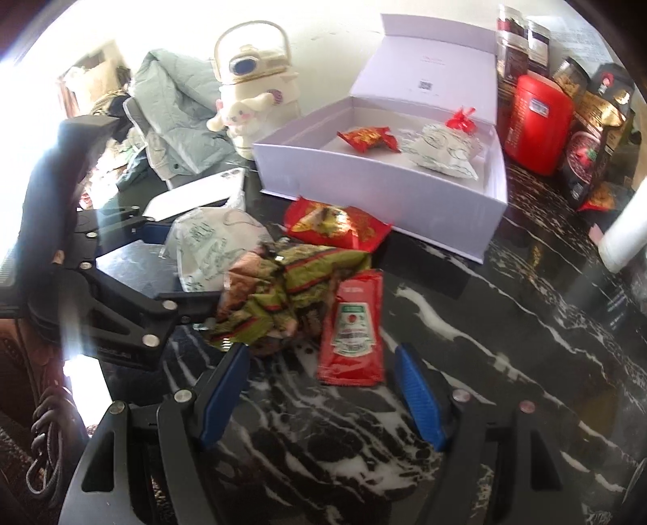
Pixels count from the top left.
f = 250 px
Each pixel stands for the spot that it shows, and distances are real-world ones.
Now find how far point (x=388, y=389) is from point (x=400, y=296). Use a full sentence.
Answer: The 3D distance between point (x=400, y=296) and point (x=388, y=389) comes to 6.4 cm.
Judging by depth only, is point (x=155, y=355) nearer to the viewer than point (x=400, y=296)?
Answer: yes
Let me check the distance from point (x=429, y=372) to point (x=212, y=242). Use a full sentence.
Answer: The vector from point (x=429, y=372) to point (x=212, y=242) has a length of 14.3 cm.
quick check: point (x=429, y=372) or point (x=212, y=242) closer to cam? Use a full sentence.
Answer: Checking point (x=429, y=372) against point (x=212, y=242), the one with less depth is point (x=429, y=372).
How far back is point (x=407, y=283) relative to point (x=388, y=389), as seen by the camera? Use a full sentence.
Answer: Along the viewing axis, point (x=407, y=283) lies beyond point (x=388, y=389) by 4.1 cm.
